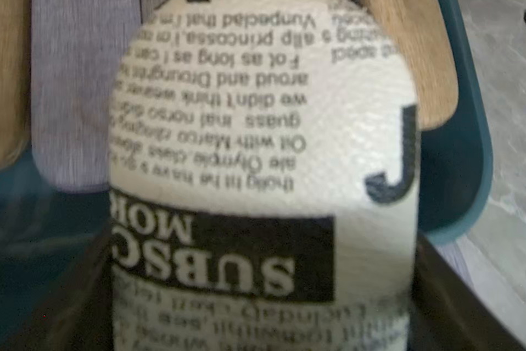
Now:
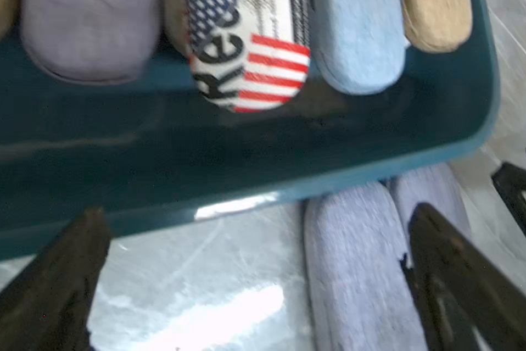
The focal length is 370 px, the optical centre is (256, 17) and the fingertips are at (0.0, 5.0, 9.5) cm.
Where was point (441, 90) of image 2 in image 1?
[446, 166]
